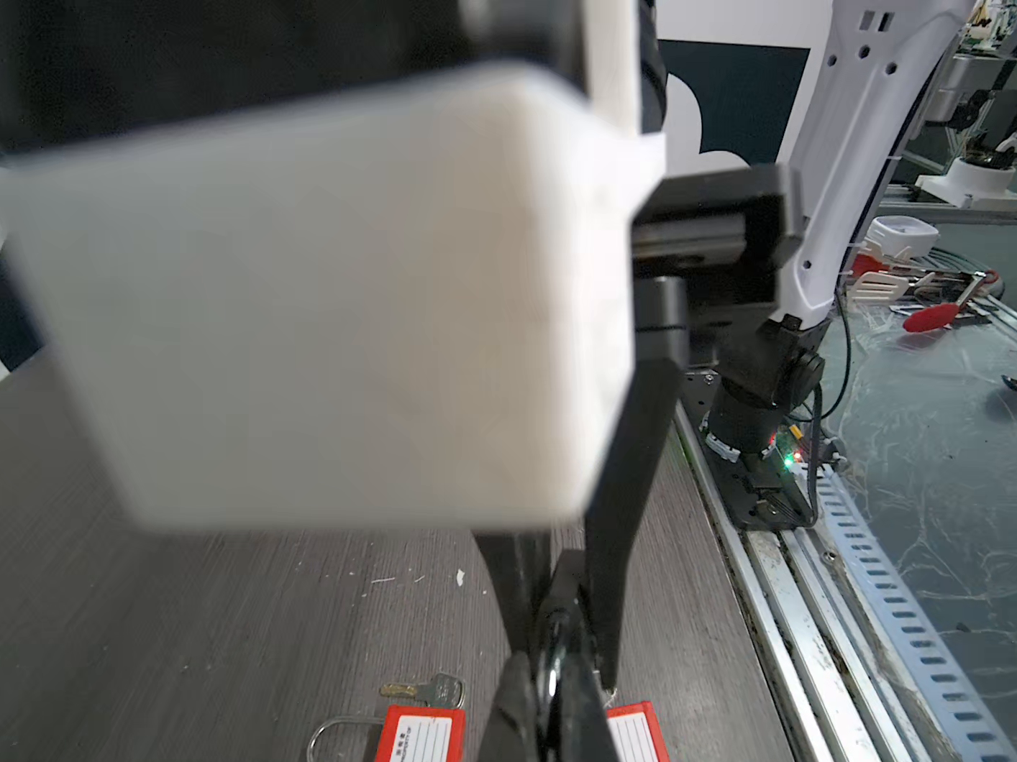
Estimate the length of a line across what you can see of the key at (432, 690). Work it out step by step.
True size: about 5.3 cm
Edge pixels: (380, 690), (464, 690)
Apparent size = 464 - 380 = 84 px
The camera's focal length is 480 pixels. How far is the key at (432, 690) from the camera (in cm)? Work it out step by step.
Depth = focal length * true size / apparent size = 480 * 5.3 / 84 = 30.3 cm
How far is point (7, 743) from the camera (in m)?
0.275
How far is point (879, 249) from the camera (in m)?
0.795
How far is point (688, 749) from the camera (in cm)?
29.3
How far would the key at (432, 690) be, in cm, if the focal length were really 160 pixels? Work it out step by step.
Depth = focal length * true size / apparent size = 160 * 5.3 / 84 = 10.1 cm
